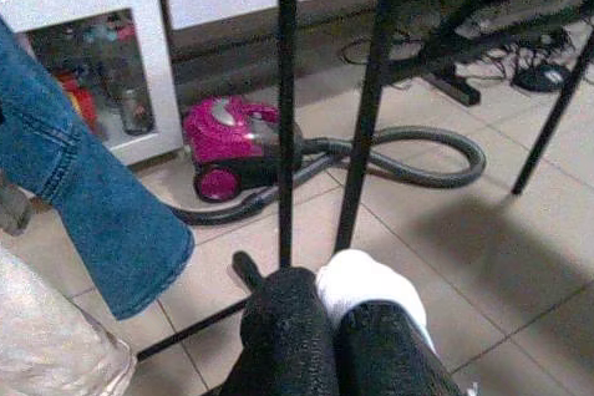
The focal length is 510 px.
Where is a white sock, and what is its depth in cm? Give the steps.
Location: (351, 279)
Endpoints: (316, 283), (423, 306)
Span in the image = √((423 - 316)² + (306 - 283)²) = 109 px
Real span ≈ 1.8 cm
Distance from the camera = focal length · real span / span in the image = 510 · 1.8 / 109 = 8.4 cm
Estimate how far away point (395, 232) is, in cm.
113.0
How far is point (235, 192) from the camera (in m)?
1.17
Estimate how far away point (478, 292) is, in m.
1.02
